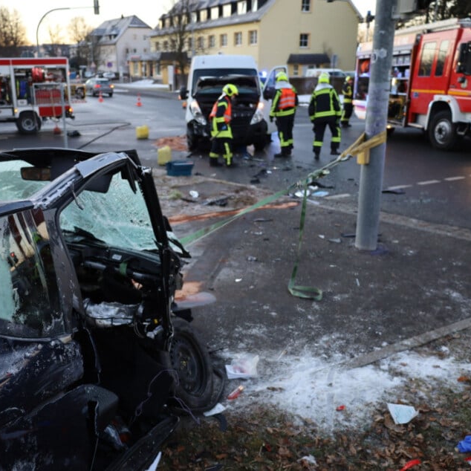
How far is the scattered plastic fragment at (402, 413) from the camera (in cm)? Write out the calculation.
Endpoints: (387, 409), (418, 412)
Real size ≈ 19.0 cm
Size in pixels = √((418 − 387)² + (412 − 409)²) = 31 px
Focal length ≈ 530 px
Distance = focal length × real size / size in pixels = 530 × 19.0 / 31 = 324.8 cm
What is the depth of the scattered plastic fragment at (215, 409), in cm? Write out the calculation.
Endpoints: (205, 416), (223, 404)
Real size ≈ 13.7 cm
Size in pixels = √((223 − 205)² + (416 − 404)²) = 22 px
Distance = focal length × real size / size in pixels = 530 × 13.7 / 22 = 330.0 cm
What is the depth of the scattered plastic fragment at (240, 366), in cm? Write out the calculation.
Endpoints: (225, 366), (257, 366)
Real size ≈ 23.5 cm
Size in pixels = 257 − 225 = 32 px
Distance = focal length × real size / size in pixels = 530 × 23.5 / 32 = 389.2 cm
